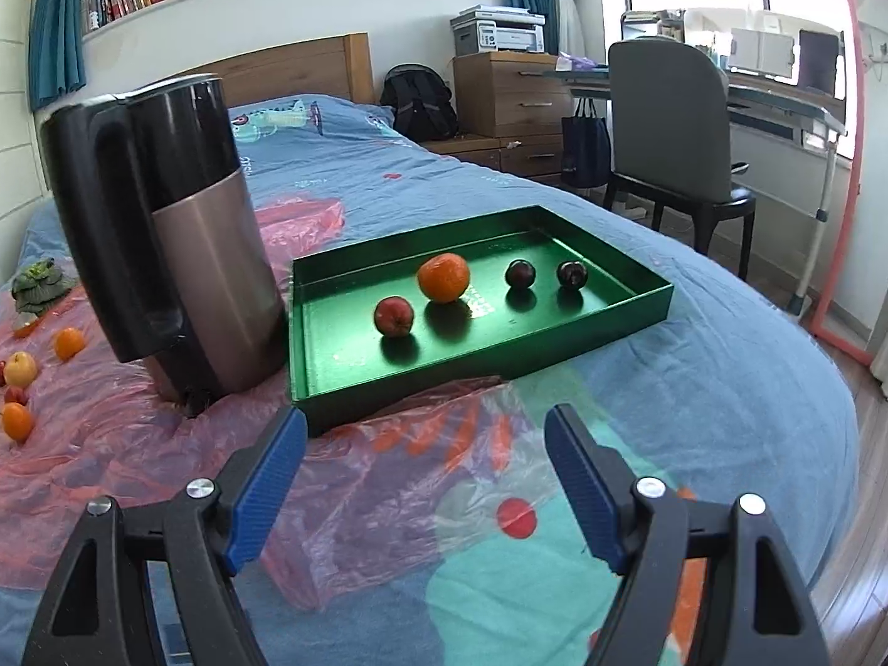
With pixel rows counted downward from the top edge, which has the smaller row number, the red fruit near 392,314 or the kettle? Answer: the kettle
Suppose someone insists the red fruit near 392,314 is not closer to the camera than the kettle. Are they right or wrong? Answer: right
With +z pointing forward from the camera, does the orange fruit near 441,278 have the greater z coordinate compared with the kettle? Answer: yes
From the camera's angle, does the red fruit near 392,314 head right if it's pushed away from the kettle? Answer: yes
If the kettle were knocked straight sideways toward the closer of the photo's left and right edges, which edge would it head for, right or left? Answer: left
